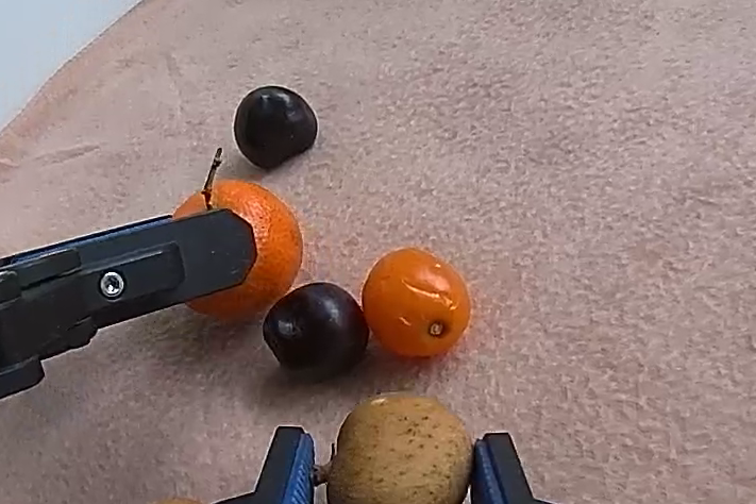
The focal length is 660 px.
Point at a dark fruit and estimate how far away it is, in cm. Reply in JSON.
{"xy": [271, 123], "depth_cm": 20.9}
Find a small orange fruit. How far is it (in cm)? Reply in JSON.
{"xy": [413, 297], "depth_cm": 14.5}
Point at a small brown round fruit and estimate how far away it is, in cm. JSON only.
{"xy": [401, 455], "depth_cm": 10.8}
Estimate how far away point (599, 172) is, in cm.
17.2
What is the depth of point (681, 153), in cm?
16.7
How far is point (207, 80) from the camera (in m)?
0.274
